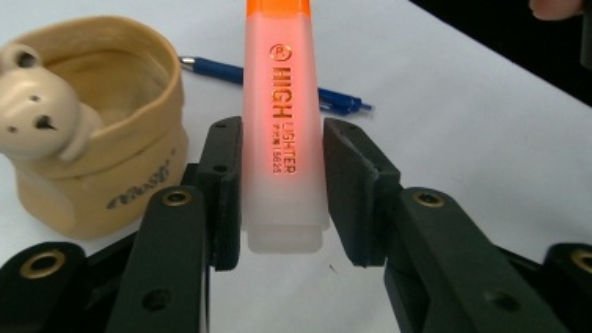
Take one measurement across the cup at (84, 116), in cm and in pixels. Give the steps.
Physical size ≈ 9.9 cm
Opposite edges: (19, 198), (154, 31)
Apparent size = √((154 - 19)² + (198 - 31)²) = 215 px
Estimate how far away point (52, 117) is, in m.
0.098
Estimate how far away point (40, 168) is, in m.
0.120
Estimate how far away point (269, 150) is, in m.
0.096
